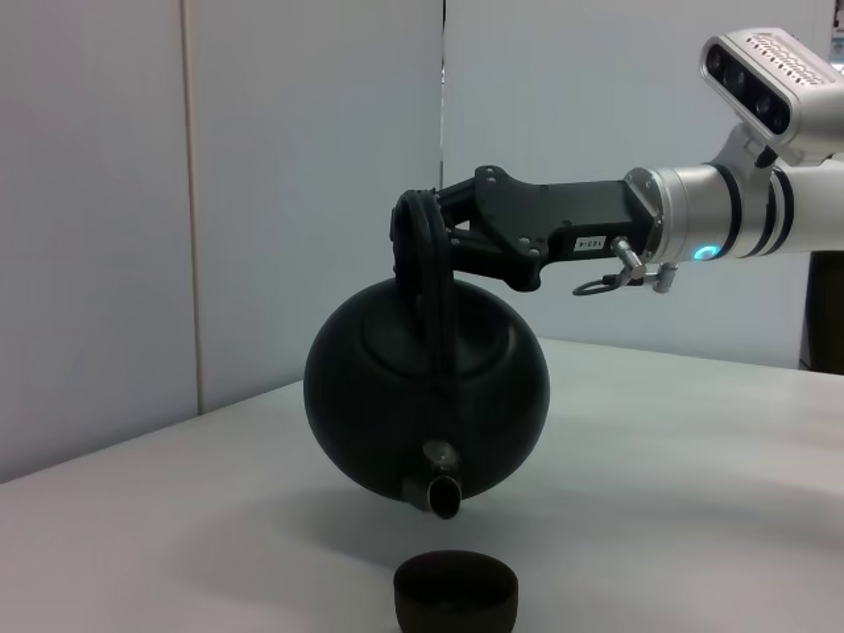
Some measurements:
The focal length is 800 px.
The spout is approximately 0.015 m in width.
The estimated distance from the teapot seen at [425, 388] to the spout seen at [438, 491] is 0.047 m.
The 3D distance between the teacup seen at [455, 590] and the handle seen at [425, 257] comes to 0.146 m.
